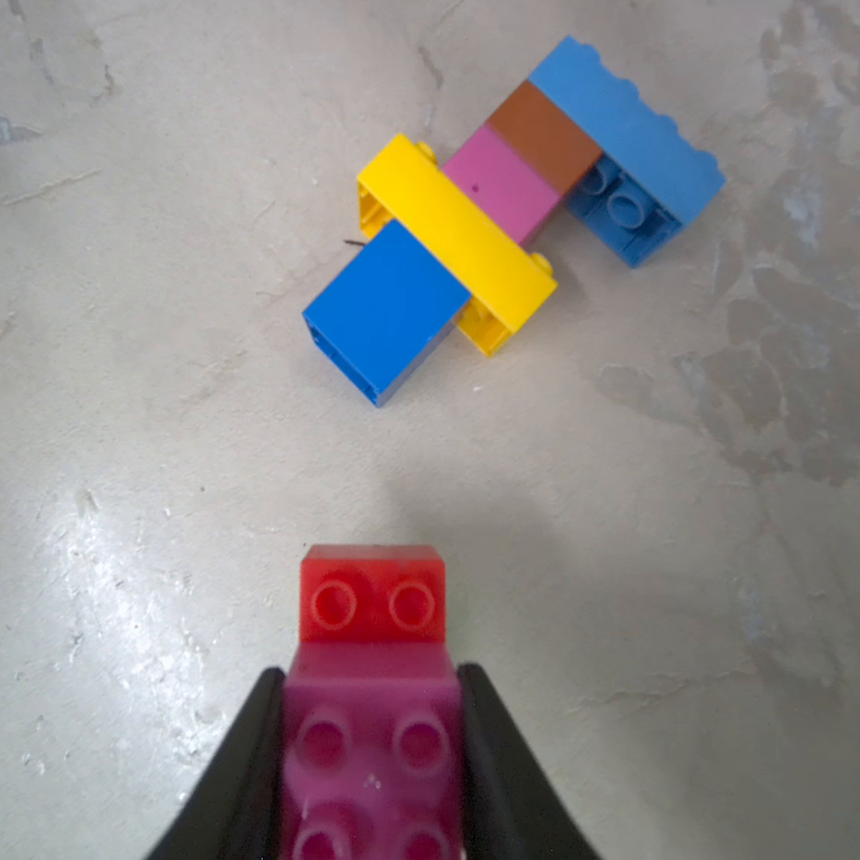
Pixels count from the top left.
Looking at this photo, what's the depth of the pink brick at [487, 171]?

about 0.147 m

Teleop here, how wide is the pink brick at [487, 171] so I can set the jaws?

about 0.019 m

Along its longest axis, how long is the pink brick at [487, 171]?

about 0.032 m

